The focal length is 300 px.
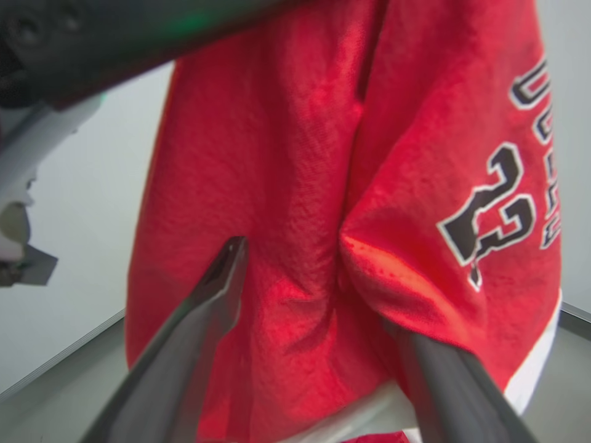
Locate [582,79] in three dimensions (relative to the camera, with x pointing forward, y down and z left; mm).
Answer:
(366, -182, -367)

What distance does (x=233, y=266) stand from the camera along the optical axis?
0.089m

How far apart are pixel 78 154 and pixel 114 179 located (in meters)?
0.063

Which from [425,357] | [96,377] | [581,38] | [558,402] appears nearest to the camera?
[425,357]

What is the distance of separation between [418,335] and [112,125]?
19.59 inches

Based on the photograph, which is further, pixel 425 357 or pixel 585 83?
pixel 585 83

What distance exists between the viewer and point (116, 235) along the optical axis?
1.655ft

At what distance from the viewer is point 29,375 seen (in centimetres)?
47.4

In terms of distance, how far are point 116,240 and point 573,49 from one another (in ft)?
2.341

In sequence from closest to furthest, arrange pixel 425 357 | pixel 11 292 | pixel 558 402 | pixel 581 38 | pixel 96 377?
1. pixel 425 357
2. pixel 581 38
3. pixel 11 292
4. pixel 558 402
5. pixel 96 377

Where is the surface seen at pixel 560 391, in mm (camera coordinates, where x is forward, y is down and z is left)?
(482, 284, -443)

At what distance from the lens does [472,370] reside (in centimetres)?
6.2

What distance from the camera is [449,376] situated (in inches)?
2.43

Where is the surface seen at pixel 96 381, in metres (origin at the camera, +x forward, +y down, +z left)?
(0.528, 0.287, 0.355)

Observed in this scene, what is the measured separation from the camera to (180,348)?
0.219ft

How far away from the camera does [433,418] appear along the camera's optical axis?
0.060m

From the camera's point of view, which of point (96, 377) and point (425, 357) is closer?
point (425, 357)

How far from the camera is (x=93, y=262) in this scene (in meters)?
0.492

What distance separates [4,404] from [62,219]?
0.368 m

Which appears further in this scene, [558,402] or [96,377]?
[96,377]

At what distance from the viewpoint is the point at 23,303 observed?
1.413ft

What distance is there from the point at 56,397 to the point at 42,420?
0.037 metres

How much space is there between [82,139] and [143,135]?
0.086 metres
